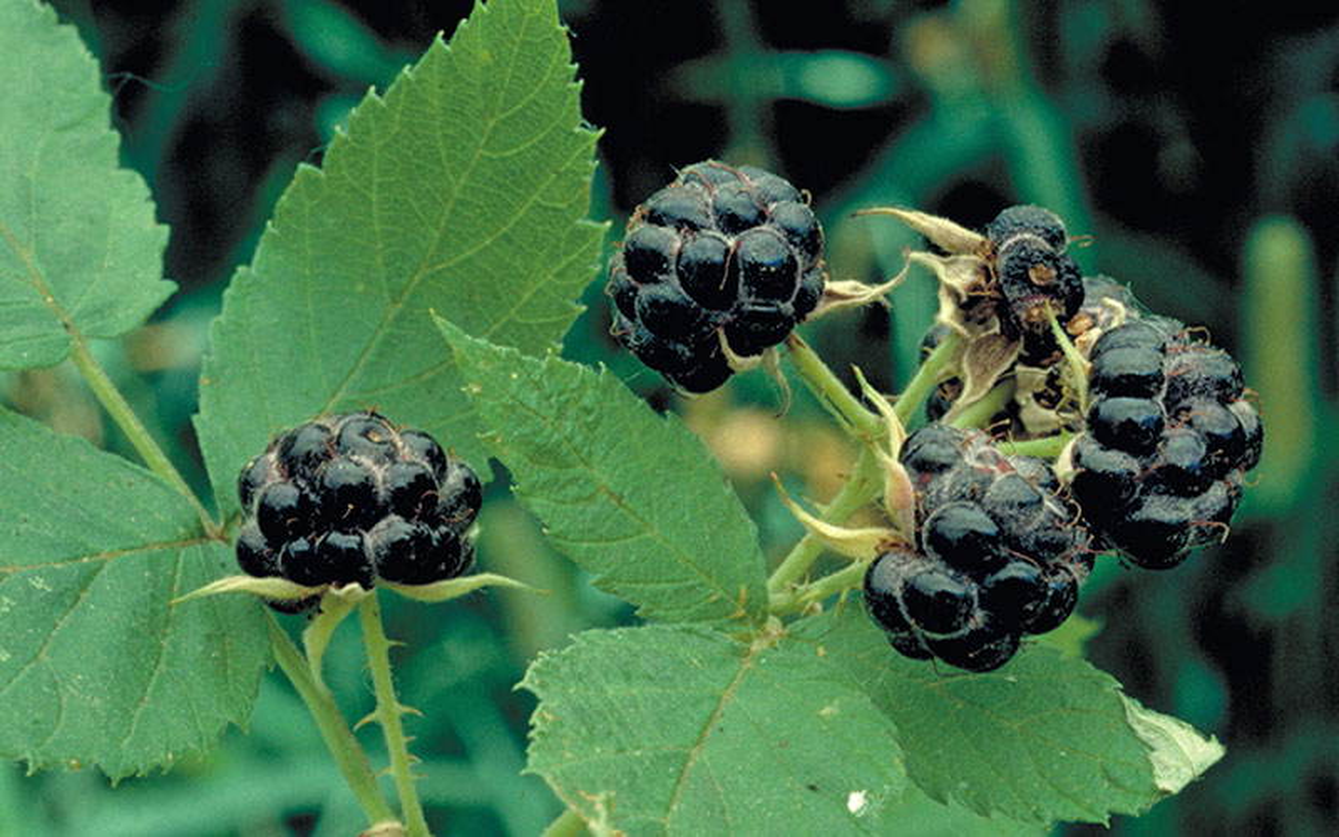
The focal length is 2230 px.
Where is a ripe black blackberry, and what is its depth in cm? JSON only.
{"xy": [1162, 444], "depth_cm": 13.2}
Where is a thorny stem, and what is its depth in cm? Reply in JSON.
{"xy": [864, 464], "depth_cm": 13.6}
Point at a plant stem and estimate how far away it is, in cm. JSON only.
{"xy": [330, 725], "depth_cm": 14.0}
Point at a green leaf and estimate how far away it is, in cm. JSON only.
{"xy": [1011, 729], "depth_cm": 13.3}
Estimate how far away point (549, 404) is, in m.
0.13
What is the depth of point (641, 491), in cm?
13.0
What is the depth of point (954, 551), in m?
0.13
